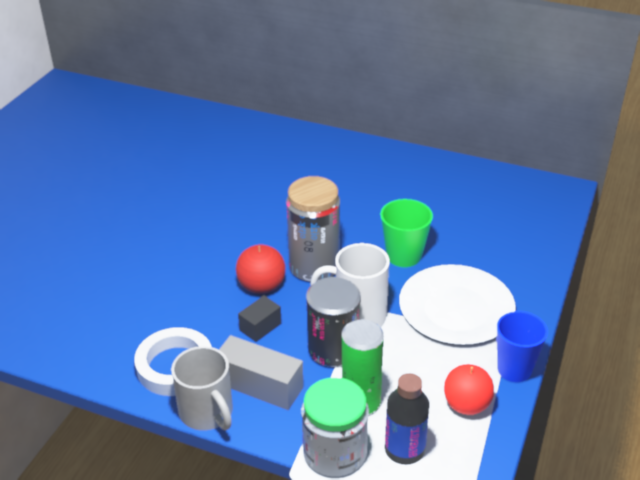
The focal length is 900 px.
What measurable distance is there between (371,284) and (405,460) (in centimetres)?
25.1

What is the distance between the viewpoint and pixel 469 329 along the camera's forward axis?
1313mm

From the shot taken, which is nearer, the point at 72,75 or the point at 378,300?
the point at 378,300

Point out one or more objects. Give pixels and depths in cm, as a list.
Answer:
- jar (335, 427): 105.9 cm

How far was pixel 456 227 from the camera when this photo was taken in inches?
59.32

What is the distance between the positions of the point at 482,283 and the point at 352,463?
1.319 feet

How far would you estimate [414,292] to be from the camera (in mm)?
1364

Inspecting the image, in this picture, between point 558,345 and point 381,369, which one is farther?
point 558,345

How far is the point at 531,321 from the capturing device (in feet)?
4.034

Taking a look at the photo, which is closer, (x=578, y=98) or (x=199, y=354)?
(x=199, y=354)

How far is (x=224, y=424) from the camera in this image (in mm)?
1136

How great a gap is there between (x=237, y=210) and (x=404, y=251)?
31.8cm

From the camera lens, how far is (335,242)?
1.369 metres

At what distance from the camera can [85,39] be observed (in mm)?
1862

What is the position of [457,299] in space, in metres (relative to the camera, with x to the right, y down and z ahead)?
(0.208, 0.090, 1.362)

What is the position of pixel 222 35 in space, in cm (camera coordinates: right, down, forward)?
(-18.7, -39.2, 172.4)

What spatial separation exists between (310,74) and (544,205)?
50.1cm

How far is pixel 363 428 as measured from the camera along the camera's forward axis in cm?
108.3
